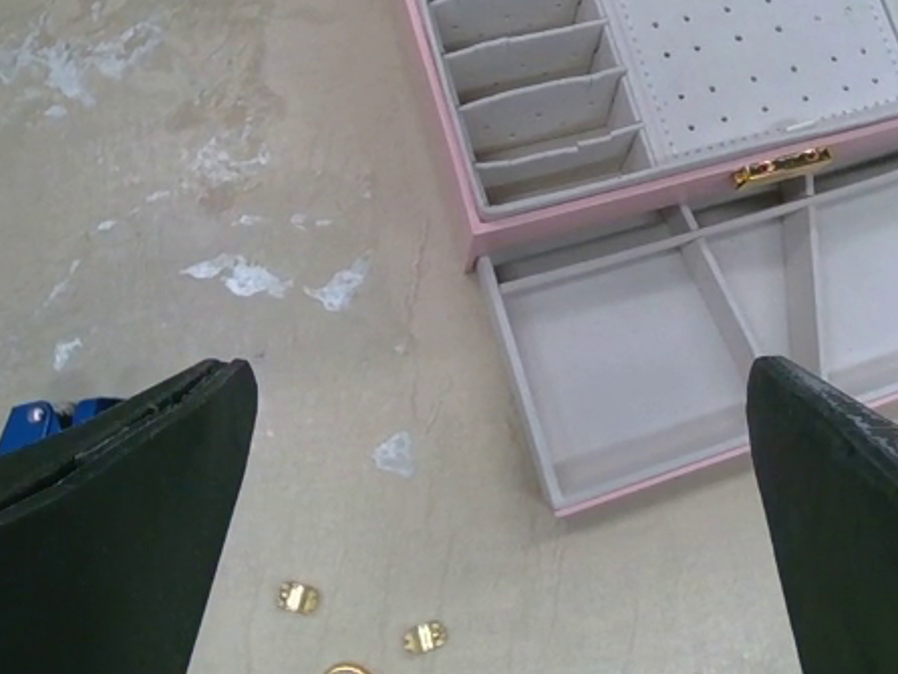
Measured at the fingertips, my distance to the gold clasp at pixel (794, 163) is 197 millimetres.
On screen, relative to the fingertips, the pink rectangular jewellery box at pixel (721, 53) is higher.
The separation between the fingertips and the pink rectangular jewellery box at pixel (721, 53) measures 199 millimetres.
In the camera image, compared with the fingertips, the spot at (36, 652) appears lower.
